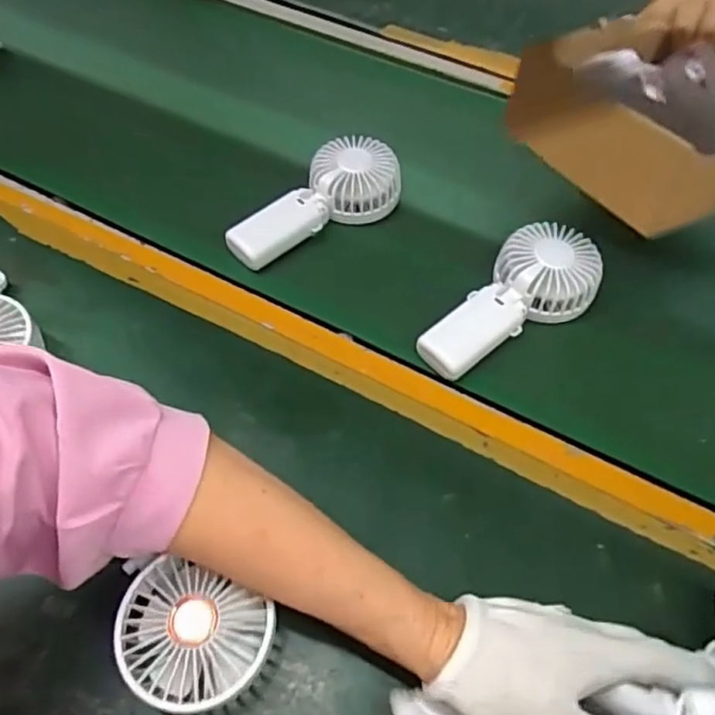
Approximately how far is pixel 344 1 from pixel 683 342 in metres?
0.625

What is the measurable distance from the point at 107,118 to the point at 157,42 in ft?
0.766

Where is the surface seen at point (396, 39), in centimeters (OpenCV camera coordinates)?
(5.0, -40.4, 77.7)

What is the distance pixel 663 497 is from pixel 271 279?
357 mm

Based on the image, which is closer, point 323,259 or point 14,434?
point 14,434

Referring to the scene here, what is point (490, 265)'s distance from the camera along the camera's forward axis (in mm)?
544

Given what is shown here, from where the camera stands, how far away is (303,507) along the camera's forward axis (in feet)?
1.095

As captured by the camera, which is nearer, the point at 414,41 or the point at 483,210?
the point at 483,210

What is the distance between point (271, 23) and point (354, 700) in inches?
30.99

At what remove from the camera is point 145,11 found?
85.8 cm

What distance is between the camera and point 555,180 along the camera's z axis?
58.7 centimetres

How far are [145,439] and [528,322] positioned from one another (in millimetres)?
341

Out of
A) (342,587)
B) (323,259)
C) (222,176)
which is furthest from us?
(222,176)

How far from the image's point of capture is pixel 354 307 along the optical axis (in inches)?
20.79

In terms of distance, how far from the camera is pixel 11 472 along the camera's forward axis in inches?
10.54

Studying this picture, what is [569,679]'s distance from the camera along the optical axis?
0.302 meters

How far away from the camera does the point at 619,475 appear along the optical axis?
448 mm

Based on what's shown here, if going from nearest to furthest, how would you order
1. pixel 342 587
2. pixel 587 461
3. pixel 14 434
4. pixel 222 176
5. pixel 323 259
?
pixel 14 434 < pixel 342 587 < pixel 587 461 < pixel 323 259 < pixel 222 176

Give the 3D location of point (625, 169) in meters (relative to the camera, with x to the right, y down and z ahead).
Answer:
(0.189, -0.132, 0.430)

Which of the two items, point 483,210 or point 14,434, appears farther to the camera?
point 483,210

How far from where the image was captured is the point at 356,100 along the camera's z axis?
2.449 feet

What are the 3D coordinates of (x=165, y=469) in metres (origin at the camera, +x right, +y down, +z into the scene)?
(-0.097, 0.057, 0.309)

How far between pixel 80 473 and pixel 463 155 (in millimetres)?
493
